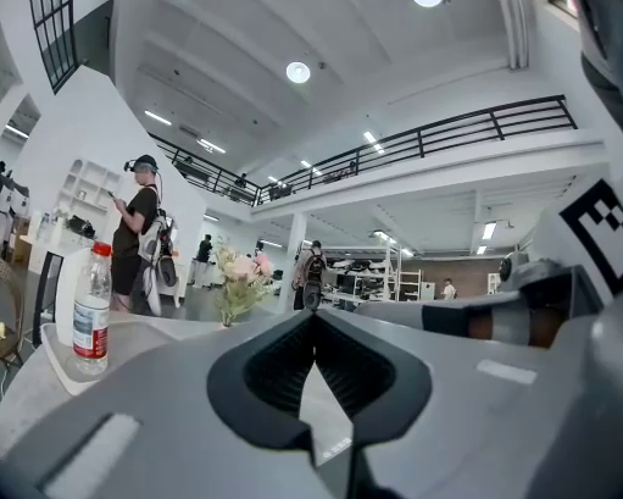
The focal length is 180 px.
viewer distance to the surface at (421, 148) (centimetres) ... 235.0
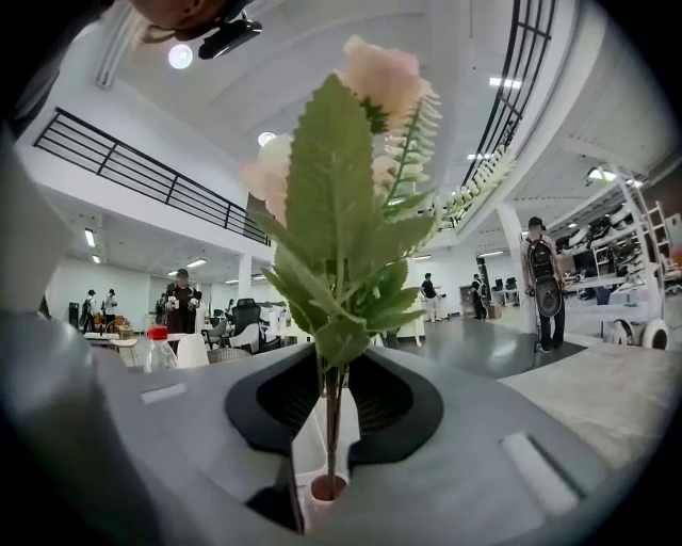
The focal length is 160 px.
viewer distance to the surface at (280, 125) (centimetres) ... 361.4
